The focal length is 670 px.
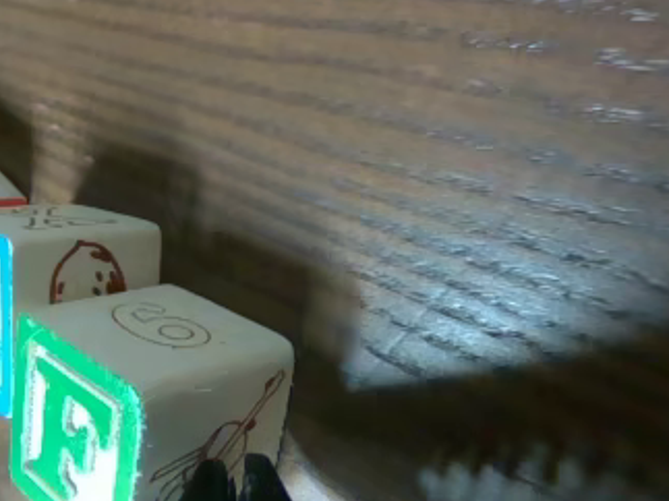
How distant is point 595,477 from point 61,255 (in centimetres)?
7.8

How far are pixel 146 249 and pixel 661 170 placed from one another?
0.252 ft

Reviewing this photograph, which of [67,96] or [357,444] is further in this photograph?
[67,96]

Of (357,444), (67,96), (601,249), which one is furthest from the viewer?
(67,96)

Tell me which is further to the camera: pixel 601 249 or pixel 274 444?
pixel 274 444

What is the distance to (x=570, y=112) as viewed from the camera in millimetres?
77

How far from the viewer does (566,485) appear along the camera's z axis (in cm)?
8.1

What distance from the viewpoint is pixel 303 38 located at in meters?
0.096

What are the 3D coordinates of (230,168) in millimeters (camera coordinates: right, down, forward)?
(-17, -13, 106)

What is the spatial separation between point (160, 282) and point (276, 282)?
27mm

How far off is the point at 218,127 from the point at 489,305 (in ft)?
0.166

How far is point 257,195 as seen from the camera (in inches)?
4.07

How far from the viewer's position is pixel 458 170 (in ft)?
0.279

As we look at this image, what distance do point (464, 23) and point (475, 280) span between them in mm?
30

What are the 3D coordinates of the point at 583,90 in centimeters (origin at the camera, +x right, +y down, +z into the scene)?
(2.6, -1.7, 7.6)

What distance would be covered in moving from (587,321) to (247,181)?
2.04 inches

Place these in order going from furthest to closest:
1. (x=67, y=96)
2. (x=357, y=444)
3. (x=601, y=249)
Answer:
(x=67, y=96), (x=357, y=444), (x=601, y=249)

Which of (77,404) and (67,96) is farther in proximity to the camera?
(67,96)

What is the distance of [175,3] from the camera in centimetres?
11.0

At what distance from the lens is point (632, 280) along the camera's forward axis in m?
0.076

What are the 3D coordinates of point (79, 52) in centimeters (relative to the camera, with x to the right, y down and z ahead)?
(-5.0, -3.9, 12.6)

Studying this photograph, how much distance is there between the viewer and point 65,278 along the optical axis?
101 mm

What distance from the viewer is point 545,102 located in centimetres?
7.9
